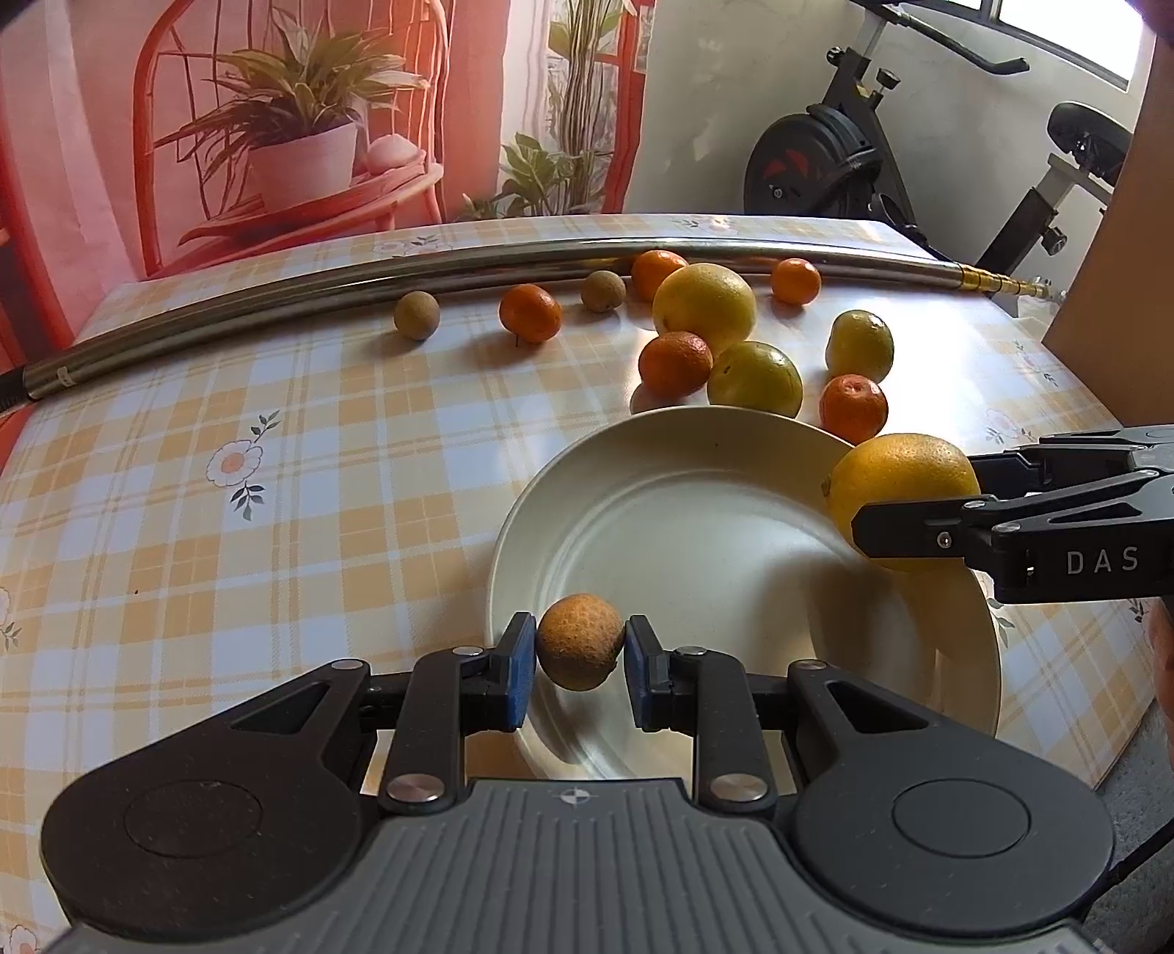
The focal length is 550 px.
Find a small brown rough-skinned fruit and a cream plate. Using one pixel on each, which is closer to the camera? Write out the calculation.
Small brown rough-skinned fruit: at (580, 642), depth ≈ 13.9 cm
Cream plate: at (660, 468), depth ≈ 23.2 cm
Comparison: 13.9 < 23.2
Closer: small brown rough-skinned fruit
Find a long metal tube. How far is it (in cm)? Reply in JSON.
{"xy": [440, 284], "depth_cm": 32.3}
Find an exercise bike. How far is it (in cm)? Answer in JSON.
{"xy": [844, 158], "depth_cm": 97.3}
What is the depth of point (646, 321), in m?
0.332
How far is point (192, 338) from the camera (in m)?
0.281
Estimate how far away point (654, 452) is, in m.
0.231
